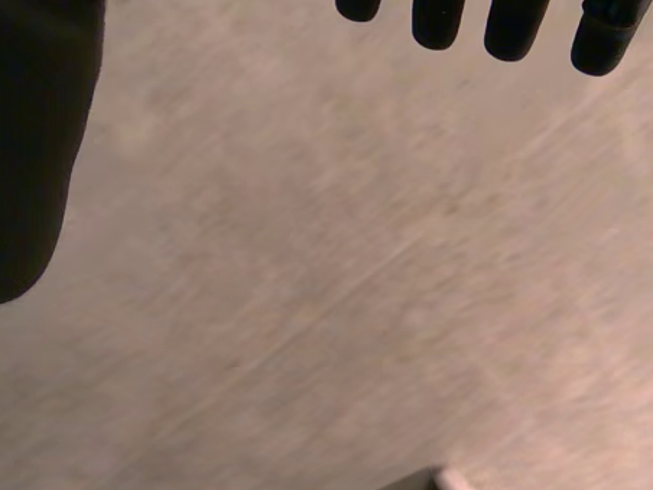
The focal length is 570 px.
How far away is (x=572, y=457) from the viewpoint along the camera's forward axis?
118.1 cm

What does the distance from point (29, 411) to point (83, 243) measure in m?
0.268

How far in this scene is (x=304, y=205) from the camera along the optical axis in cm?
75.3

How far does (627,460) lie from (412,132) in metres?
0.973

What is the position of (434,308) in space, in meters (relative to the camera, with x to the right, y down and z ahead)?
(0.169, 0.100, 0.893)

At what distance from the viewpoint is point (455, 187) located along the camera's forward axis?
80.5cm

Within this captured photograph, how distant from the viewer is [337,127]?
0.718 m

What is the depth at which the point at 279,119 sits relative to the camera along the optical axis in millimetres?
693

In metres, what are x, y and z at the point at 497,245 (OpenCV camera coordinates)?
(0.263, 0.000, 0.872)

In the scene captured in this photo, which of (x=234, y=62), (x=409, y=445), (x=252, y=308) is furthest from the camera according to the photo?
(x=409, y=445)

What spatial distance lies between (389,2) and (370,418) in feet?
2.134

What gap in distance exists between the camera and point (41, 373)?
0.756 meters

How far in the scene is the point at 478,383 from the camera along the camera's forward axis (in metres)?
1.000

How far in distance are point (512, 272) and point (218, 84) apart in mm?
540

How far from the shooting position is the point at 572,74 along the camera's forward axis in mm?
777

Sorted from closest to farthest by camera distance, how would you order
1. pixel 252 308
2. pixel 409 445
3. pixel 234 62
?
1. pixel 234 62
2. pixel 252 308
3. pixel 409 445

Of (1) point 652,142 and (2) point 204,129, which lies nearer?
(2) point 204,129

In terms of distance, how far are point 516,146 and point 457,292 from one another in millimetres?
241

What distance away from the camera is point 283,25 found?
2.121 ft

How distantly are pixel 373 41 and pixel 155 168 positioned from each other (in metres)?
0.301

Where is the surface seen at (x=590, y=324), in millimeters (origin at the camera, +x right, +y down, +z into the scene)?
(473, 143, 1012)

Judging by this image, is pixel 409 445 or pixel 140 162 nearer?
pixel 140 162
